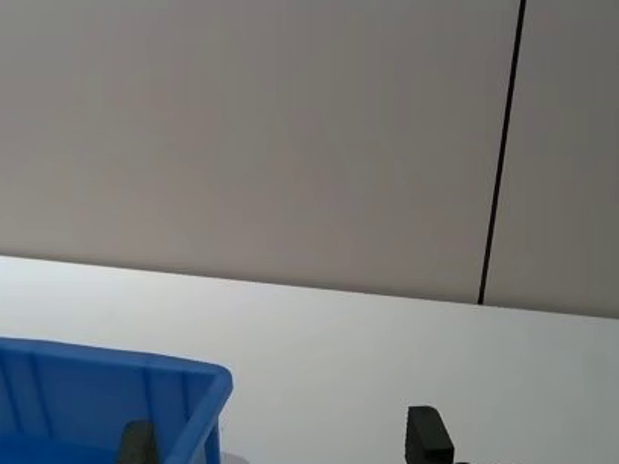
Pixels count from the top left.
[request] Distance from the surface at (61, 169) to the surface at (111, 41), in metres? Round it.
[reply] 0.13 m
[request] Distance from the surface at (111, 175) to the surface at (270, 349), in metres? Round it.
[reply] 0.24 m
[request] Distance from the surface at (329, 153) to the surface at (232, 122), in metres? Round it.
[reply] 0.09 m
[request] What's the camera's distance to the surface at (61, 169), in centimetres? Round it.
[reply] 57 cm
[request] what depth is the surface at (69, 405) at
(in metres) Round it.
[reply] 0.34 m
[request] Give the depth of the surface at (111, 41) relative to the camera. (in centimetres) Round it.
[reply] 51 cm
